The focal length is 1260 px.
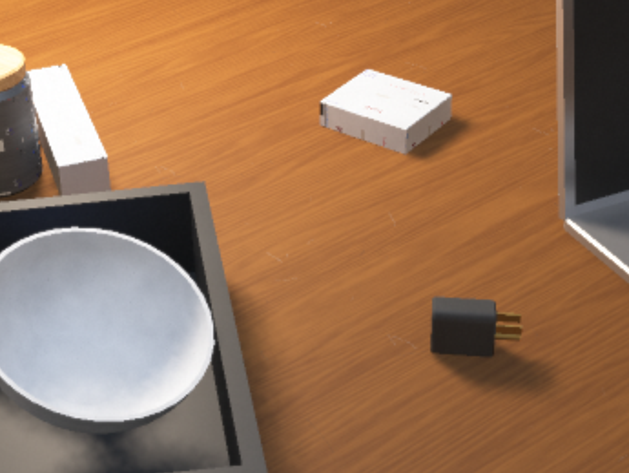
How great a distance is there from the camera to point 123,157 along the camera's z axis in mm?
1093

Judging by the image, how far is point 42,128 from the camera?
106.9cm

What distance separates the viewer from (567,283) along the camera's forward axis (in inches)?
37.26

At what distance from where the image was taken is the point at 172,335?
800 mm

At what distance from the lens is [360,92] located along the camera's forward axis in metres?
1.134

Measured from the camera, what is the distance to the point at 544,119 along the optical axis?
1142 millimetres
